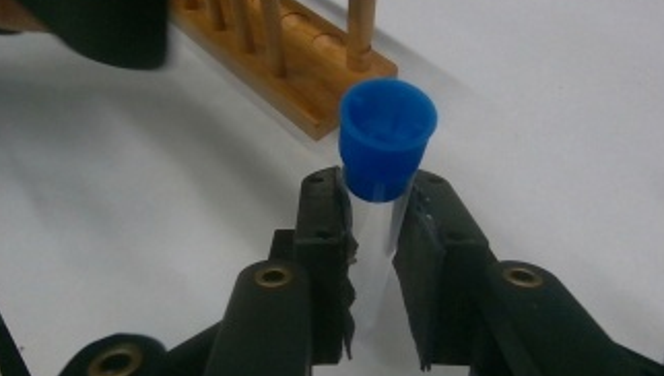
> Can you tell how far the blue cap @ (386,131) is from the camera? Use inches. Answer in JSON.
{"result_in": 2.9}
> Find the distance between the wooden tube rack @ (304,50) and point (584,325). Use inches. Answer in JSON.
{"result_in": 9.5}
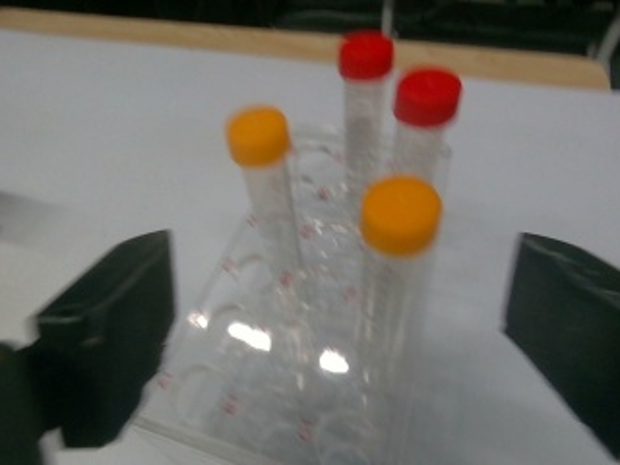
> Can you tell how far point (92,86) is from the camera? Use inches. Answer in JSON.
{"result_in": 15.9}
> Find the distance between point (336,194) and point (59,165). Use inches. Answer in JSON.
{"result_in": 9.9}
